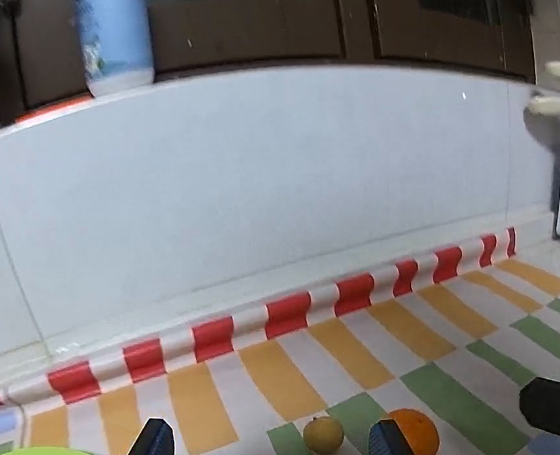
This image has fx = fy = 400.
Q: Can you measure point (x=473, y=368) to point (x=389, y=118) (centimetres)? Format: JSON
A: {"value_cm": 25.8}
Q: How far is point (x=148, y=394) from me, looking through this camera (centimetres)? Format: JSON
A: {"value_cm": 31.2}
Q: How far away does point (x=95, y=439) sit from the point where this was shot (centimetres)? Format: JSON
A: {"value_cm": 26.1}
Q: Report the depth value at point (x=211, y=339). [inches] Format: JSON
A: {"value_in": 13.7}
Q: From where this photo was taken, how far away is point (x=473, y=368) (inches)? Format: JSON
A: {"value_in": 11.7}
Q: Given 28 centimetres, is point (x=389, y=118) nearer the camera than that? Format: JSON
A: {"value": false}
